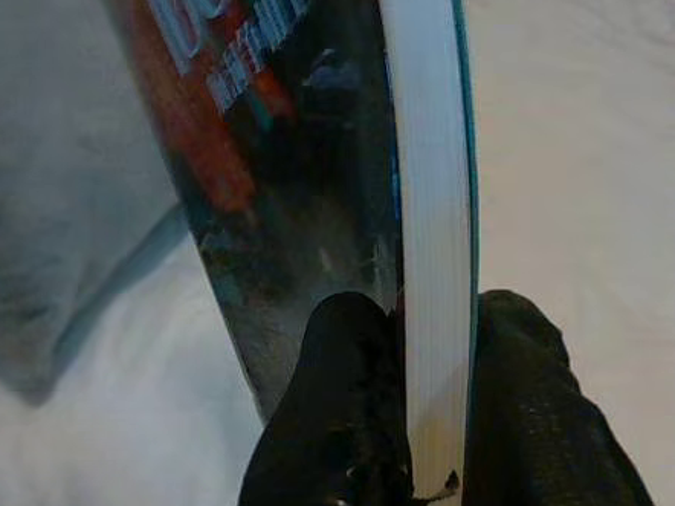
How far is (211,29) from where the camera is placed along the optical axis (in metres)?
0.121

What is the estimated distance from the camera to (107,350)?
0.337 metres

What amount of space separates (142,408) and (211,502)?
61mm

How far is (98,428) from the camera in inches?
12.21

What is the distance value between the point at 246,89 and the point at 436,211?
6.3 centimetres

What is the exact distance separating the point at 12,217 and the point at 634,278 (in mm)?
349

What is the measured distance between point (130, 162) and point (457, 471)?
1.044ft

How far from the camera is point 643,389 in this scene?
0.310m

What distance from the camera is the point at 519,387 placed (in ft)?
0.214

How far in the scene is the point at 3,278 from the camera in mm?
305

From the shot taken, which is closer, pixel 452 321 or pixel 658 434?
pixel 452 321

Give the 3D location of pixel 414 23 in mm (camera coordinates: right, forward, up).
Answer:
(8, 65, 24)

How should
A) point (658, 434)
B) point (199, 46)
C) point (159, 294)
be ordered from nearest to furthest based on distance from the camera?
point (199, 46) < point (658, 434) < point (159, 294)

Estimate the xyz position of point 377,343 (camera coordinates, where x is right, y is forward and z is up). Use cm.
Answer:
(0.5, 7.8, -1.1)

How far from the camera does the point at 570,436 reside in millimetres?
61

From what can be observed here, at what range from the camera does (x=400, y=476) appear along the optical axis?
0.211 ft

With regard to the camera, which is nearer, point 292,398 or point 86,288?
point 292,398

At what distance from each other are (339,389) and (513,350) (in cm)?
2.1

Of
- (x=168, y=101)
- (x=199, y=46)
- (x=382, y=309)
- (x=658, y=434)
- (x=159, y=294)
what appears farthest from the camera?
(x=159, y=294)

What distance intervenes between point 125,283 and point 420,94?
33.6 cm

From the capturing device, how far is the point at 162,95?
0.159m

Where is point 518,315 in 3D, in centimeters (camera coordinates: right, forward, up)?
(2.3, 7.9, -0.8)

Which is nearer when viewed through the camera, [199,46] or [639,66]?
[199,46]
